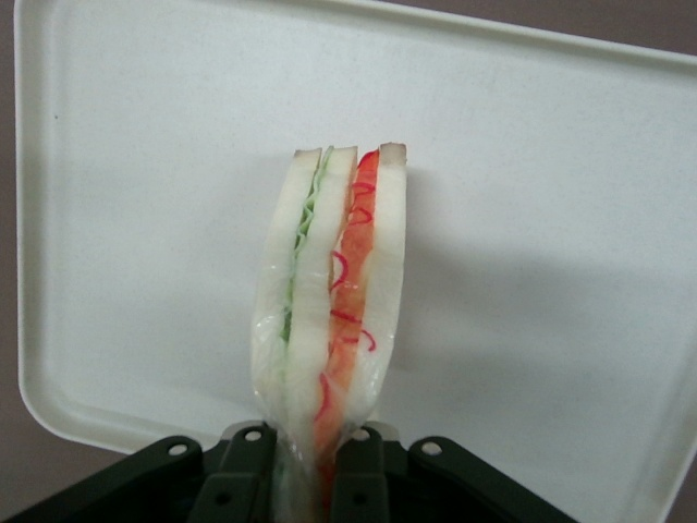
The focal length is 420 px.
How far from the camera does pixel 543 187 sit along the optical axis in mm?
206

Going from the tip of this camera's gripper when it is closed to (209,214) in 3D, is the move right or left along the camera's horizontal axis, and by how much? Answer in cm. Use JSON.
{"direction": "left", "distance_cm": 6.4}

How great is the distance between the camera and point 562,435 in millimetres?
234

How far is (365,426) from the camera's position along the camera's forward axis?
124 millimetres

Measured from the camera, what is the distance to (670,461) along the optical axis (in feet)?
0.742

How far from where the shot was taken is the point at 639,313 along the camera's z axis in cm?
21.5

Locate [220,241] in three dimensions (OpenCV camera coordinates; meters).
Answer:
(-0.072, -0.014, 0.231)

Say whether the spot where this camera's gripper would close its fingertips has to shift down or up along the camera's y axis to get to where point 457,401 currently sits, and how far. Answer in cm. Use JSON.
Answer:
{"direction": "down", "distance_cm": 2.3}

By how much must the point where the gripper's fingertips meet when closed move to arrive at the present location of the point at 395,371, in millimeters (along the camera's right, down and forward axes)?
(37, 6, 73)

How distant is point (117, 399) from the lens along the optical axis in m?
0.262

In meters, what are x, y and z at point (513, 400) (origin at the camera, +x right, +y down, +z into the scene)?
(0.090, 0.074, 0.233)

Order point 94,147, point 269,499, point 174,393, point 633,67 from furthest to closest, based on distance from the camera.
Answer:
point 174,393, point 94,147, point 633,67, point 269,499

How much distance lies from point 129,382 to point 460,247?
213 mm

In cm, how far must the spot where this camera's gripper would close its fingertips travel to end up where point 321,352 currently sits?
4.9

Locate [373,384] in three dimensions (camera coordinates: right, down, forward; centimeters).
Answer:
(0.6, 3.4, 12.5)

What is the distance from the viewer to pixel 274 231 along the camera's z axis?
0.476 feet

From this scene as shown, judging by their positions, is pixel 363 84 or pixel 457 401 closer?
pixel 363 84

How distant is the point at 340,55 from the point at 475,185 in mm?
91

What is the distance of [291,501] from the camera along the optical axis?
11.2 cm

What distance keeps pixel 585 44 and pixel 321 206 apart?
14.4 cm

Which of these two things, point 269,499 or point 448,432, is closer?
point 269,499

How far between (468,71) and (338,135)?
69 millimetres

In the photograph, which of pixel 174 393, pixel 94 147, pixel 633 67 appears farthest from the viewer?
pixel 174 393

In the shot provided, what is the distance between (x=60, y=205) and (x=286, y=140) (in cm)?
13.6

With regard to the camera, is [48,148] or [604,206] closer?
[604,206]

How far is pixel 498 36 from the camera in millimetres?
193

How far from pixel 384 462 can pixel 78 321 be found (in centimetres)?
22.5
